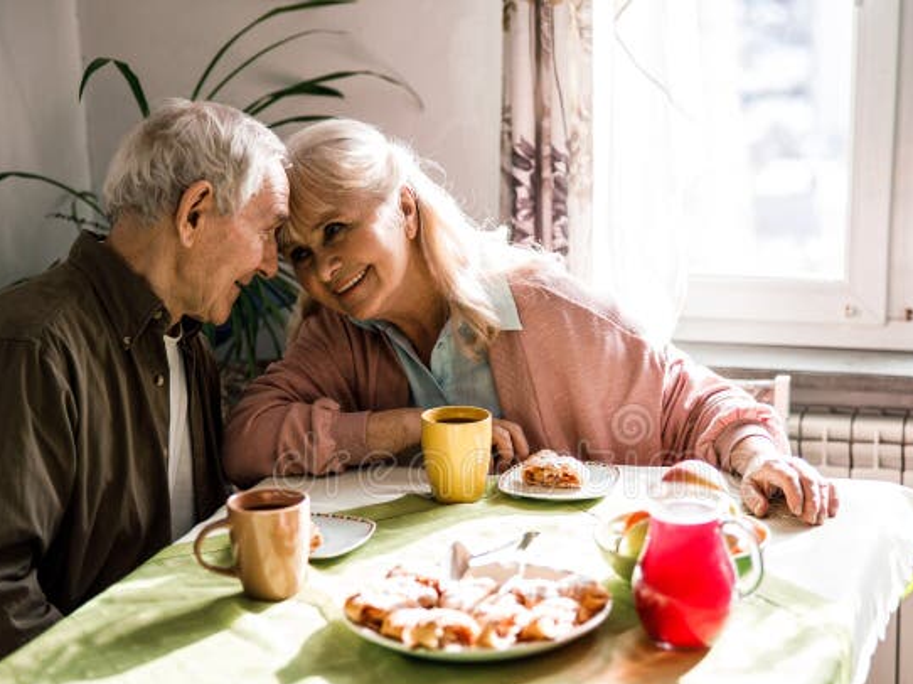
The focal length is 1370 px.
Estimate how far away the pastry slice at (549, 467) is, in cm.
183.9
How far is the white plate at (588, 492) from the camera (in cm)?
184.9
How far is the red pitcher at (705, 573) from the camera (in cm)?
130.2
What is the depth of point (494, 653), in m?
1.274
